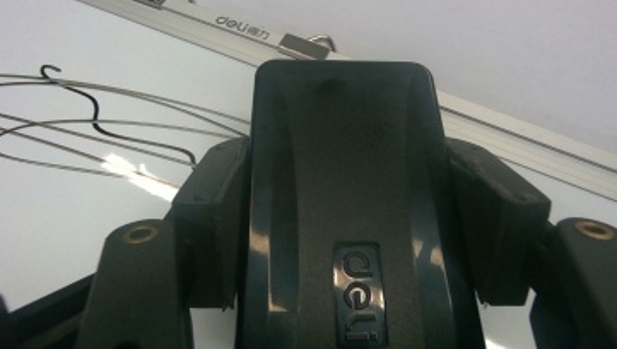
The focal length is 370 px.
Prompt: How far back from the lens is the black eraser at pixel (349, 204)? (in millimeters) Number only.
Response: 82

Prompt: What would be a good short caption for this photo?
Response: Gripper holding a black object

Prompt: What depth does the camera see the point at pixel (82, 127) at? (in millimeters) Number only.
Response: 126

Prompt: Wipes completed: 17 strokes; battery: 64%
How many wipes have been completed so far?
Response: 17 strokes have been completed.

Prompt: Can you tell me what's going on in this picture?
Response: A dark gripper is holding a black, rounded-corner object over a white surface with thin curving lines and a pale metal edge.

